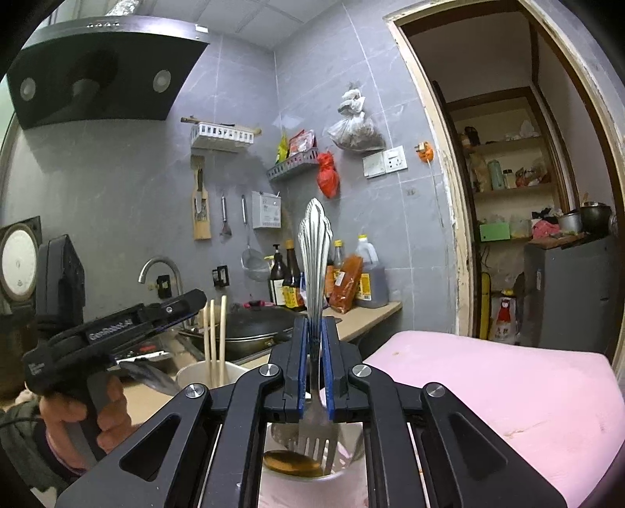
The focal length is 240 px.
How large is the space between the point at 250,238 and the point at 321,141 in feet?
1.747

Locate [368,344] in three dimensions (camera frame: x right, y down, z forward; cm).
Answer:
(23.9, 33.9, 92.3)

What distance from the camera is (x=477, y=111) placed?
1.377 m

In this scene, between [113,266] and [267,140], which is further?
[267,140]

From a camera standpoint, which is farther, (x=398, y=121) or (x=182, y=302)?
(x=398, y=121)

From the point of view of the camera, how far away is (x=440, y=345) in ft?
1.277

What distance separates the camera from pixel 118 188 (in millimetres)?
620

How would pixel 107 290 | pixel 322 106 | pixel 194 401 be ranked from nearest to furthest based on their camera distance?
pixel 194 401
pixel 107 290
pixel 322 106

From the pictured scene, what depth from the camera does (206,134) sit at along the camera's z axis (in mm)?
747

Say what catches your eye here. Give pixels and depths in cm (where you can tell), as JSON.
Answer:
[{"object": "silver fork", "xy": [314, 254], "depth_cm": 12.2}, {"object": "brown spoon", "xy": [289, 461]}]

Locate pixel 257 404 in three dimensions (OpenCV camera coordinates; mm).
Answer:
(-16, 44, 62)

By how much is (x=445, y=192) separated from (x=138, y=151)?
1.096 m

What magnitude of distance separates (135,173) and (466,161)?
2175 millimetres

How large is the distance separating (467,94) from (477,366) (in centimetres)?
216.2

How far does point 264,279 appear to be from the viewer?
100.9 centimetres

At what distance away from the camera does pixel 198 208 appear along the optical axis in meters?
0.836

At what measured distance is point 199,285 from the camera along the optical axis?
2.746 feet

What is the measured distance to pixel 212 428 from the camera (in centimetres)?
6.1
